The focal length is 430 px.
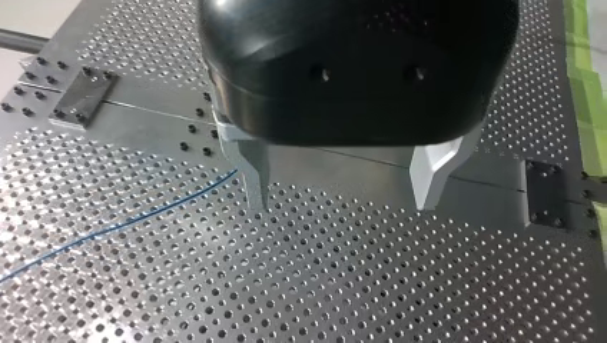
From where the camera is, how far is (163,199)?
51.8cm

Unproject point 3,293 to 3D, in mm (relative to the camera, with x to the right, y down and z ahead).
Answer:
(-313, 112, 445)

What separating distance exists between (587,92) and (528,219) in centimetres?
28.0

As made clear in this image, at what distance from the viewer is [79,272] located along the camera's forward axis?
1.524 feet

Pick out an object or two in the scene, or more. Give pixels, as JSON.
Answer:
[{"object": "cable", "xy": [120, 226]}]

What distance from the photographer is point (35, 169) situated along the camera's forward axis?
0.525m

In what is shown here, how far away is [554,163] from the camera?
598mm

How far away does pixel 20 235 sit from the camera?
480 millimetres

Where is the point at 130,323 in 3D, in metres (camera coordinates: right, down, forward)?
(-0.180, 0.141, 0.443)

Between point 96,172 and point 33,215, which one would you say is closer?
point 33,215

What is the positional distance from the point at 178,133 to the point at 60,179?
0.147m

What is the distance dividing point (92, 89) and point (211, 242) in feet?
0.931

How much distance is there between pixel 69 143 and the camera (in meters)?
0.548

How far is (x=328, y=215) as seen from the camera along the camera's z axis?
527mm

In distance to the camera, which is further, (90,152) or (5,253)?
(90,152)

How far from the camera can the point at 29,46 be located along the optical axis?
67.3 cm

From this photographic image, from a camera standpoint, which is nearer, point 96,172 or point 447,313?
point 447,313

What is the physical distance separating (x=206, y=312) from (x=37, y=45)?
515 mm
